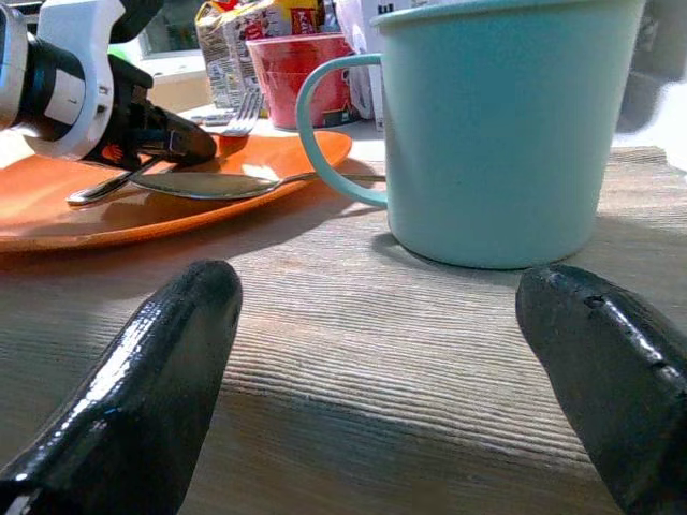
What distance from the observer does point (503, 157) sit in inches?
4.95

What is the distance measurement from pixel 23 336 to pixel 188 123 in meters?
0.174

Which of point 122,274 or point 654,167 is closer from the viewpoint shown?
point 122,274

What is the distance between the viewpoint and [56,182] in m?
0.284

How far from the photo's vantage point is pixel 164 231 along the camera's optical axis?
0.553 ft

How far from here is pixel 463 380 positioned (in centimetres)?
10.1

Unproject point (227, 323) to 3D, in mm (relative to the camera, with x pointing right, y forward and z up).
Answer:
(-24, 90, -15)

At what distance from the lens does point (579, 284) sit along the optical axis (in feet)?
0.271

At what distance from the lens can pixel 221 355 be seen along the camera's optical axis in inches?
3.43

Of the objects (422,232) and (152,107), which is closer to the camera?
(422,232)

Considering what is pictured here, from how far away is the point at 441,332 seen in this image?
4.62 inches

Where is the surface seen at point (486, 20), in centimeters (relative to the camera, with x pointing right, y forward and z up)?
(3.7, 11.1, 5.9)

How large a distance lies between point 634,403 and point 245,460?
0.285 ft

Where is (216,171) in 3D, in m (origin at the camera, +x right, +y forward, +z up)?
(-0.082, 0.286, 0.053)

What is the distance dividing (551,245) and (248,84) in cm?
46.9

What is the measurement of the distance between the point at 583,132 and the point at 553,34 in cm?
2.9

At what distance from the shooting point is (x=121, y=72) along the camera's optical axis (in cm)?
23.2

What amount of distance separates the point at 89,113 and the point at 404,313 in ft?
0.602

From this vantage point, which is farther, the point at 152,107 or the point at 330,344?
the point at 152,107

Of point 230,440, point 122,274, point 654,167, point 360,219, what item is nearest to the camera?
point 230,440

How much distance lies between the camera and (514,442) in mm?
86

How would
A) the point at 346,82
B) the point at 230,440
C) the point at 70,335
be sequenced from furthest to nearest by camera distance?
the point at 346,82 → the point at 70,335 → the point at 230,440

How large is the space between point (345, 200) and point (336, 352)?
0.117 metres
